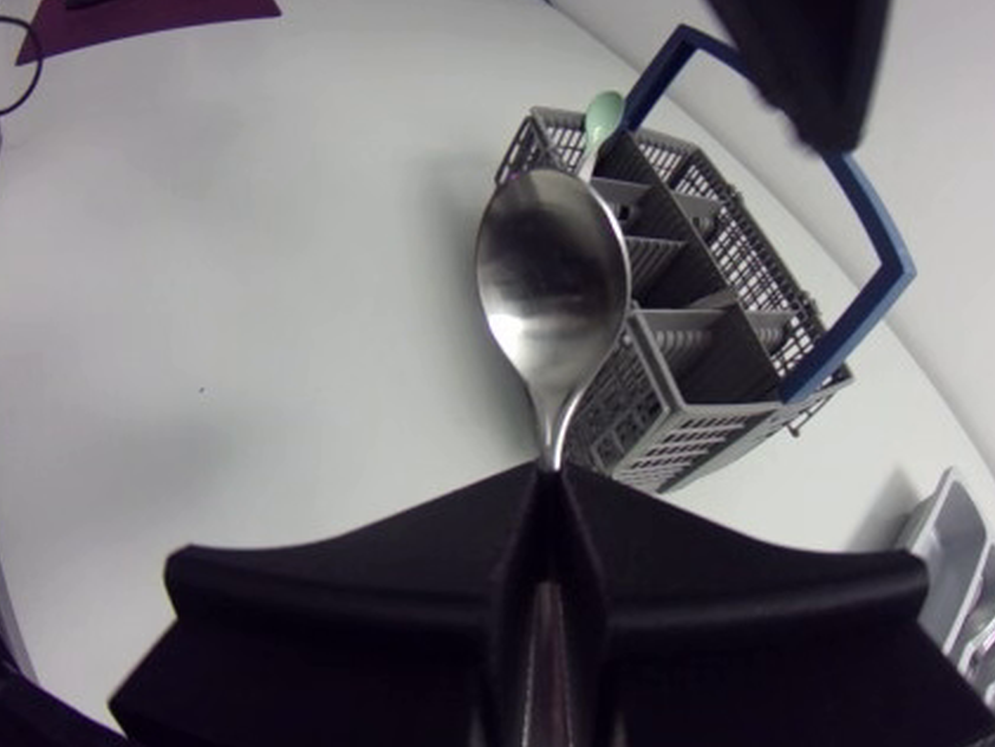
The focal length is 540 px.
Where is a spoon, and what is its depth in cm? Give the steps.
Pixel: (554, 256)
Endpoints: (495, 337), (629, 292)
Size in pixels = sqrt((629 - 495)**2 + (337 - 292)**2) = 141 px
Actual size ~ 2.7 cm
Depth = focal length * actual size / size in pixels = 540 * 2.7 / 141 = 10.3 cm
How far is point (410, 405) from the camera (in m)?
0.295
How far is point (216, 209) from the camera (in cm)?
31.6
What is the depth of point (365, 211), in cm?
37.4
